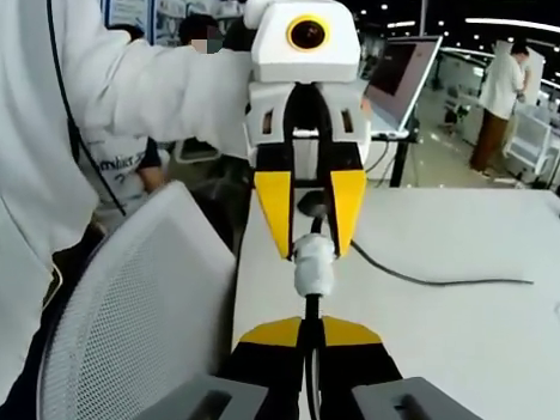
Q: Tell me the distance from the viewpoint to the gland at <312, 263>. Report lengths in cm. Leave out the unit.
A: 12.3
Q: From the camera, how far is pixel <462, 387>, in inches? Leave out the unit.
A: 7.7
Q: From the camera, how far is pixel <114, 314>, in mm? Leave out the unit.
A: 192
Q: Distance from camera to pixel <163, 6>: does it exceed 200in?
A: No
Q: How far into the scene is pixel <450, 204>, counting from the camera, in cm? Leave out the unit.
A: 52.7
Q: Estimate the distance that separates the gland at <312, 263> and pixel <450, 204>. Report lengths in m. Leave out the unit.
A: 0.574
